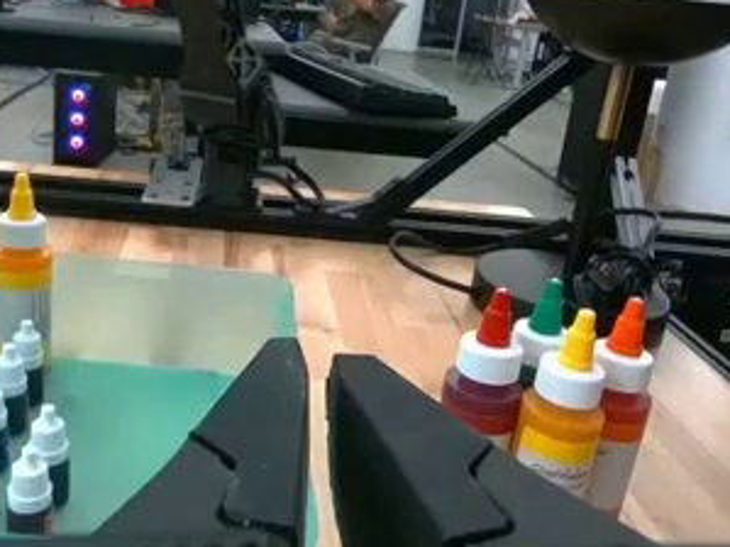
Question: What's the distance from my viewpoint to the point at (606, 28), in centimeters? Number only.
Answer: 70

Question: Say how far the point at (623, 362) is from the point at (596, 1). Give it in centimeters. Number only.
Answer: 40

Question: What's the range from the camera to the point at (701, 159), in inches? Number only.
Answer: 150

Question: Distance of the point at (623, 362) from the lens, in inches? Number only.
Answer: 16

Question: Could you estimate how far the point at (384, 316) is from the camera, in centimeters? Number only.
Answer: 77

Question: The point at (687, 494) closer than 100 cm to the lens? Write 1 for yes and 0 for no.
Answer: 1

